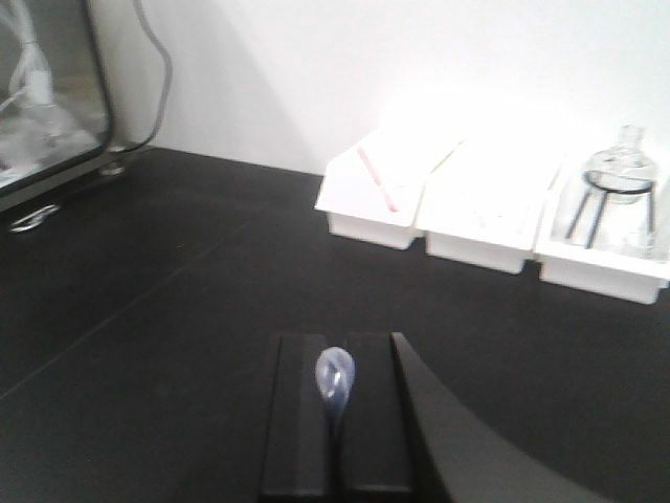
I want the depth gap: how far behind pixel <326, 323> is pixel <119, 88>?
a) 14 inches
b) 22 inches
b

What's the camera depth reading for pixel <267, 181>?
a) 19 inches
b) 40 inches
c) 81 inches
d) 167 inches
b

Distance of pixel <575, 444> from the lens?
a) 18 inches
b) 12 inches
a

